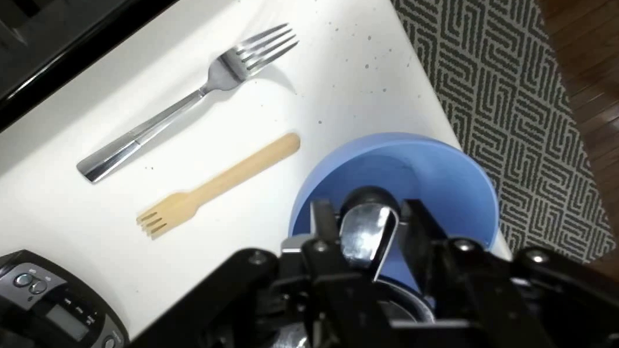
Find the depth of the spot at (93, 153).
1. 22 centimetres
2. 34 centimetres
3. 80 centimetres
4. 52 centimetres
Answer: 2. 34 centimetres
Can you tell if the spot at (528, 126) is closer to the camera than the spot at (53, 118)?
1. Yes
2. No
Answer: 2. No
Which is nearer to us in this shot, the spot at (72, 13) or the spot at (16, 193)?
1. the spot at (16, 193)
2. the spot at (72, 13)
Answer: 2. the spot at (72, 13)
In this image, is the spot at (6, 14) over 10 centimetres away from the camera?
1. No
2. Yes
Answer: 2. Yes
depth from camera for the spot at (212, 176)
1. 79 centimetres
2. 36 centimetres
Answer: 2. 36 centimetres
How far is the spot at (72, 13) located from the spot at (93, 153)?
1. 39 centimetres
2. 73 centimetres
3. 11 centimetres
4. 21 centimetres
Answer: 3. 11 centimetres
